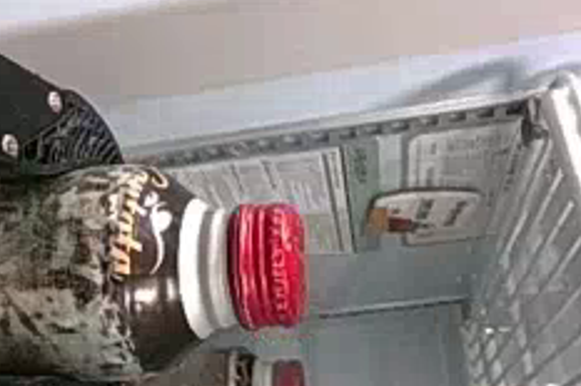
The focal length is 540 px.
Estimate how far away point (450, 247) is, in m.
0.409
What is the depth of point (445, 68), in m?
0.246
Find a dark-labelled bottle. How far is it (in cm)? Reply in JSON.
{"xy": [71, 275], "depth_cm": 13.1}
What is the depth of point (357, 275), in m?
0.452
